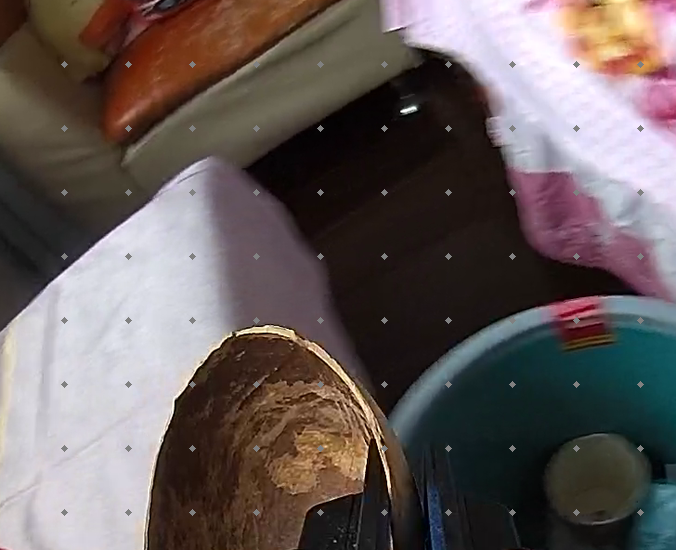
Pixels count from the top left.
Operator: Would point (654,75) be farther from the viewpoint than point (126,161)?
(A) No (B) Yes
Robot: A
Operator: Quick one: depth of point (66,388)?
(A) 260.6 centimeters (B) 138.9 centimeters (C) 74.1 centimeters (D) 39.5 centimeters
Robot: D
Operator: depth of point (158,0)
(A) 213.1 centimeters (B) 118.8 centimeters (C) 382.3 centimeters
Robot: B
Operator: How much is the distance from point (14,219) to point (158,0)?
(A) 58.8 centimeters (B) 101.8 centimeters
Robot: A
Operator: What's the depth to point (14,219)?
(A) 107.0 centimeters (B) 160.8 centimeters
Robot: A
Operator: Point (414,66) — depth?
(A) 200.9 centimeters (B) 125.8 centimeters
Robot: B
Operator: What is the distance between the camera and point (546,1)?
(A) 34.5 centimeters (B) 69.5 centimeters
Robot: A
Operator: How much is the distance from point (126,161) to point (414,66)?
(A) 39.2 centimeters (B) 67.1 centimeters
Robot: B
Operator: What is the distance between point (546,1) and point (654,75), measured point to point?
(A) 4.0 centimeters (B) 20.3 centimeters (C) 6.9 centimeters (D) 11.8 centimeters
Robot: D
